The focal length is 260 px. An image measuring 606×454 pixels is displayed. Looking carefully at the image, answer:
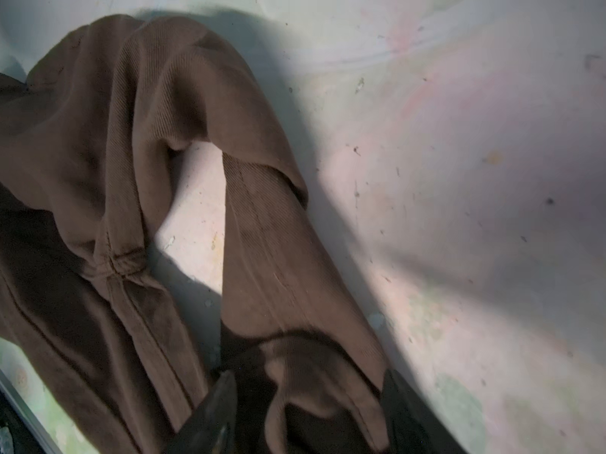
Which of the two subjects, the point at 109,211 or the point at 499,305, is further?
the point at 109,211

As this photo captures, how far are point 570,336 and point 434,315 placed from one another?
0.060m

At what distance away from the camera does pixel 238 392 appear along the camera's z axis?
16.6 centimetres

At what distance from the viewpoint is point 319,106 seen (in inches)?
6.58

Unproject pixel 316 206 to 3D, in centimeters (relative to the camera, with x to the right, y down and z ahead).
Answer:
(0.9, -1.2, 16.8)

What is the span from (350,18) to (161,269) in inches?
8.74

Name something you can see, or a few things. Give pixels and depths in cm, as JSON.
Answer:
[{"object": "looped leg", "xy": [271, 235], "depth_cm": 15.0}]

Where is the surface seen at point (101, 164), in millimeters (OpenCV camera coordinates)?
(-165, -48, 210)

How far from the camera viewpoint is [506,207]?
13.1 cm

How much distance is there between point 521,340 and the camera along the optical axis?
0.422 ft

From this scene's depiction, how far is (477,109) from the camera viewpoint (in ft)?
0.446

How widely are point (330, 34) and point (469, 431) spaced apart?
0.233 metres

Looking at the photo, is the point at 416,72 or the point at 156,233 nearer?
the point at 416,72

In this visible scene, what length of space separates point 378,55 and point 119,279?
23.2 cm

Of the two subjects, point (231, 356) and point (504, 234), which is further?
point (231, 356)

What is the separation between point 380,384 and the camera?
0.466 feet

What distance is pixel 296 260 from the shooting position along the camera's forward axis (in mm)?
149

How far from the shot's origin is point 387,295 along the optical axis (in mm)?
152
